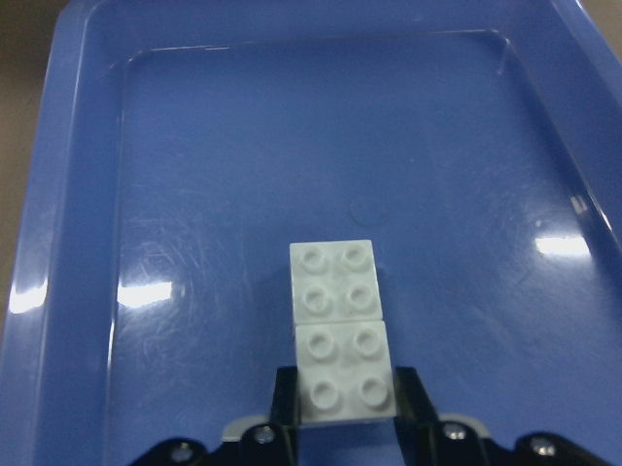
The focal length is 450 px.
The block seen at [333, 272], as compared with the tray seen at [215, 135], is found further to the right in the image.
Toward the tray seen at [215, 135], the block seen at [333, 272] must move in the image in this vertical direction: up.
